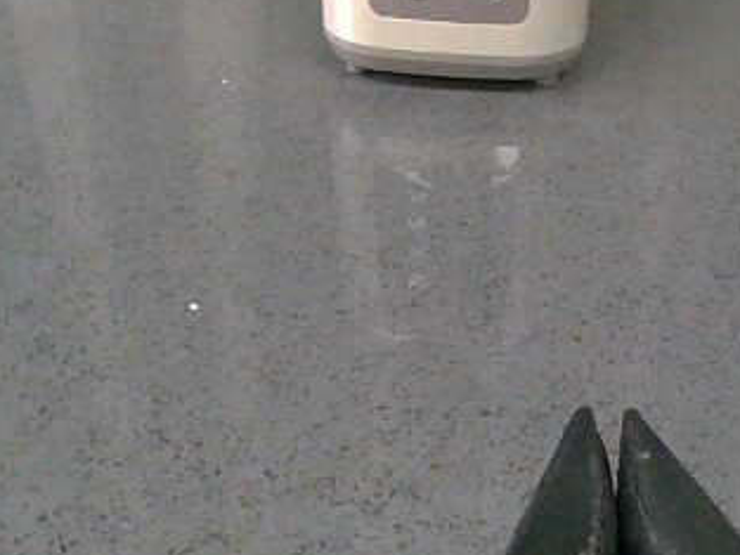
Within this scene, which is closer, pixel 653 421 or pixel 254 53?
pixel 653 421

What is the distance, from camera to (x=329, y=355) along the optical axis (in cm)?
34.0

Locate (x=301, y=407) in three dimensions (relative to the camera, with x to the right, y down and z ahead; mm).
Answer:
(-21, 43, 319)

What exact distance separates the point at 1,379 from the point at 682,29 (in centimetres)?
47.3

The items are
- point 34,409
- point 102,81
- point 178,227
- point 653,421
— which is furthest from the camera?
point 102,81

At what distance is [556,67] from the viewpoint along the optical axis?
1.657 ft

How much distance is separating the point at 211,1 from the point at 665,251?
0.399 meters

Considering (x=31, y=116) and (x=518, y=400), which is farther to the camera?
(x=31, y=116)

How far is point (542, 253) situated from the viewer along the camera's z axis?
38.7 centimetres

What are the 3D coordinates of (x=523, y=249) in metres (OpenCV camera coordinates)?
(0.065, -0.012, 0.391)

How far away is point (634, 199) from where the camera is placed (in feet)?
1.382

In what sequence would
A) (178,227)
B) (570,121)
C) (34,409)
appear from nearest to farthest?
(34,409) → (178,227) → (570,121)

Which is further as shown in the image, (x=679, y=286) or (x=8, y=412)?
(x=679, y=286)

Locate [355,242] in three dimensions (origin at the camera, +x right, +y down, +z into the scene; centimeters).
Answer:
(-0.5, -1.5, 40.1)

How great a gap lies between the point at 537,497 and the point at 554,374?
24.8 centimetres

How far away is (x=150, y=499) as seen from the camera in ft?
0.951

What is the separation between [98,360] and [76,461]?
4.8 cm

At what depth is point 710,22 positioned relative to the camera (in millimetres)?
617

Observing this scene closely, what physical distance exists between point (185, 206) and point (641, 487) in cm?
36.5

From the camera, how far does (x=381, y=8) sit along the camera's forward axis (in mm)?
493

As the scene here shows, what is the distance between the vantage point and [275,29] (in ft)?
2.009

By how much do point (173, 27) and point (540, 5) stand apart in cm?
25.5

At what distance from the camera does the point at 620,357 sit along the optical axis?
0.331 meters
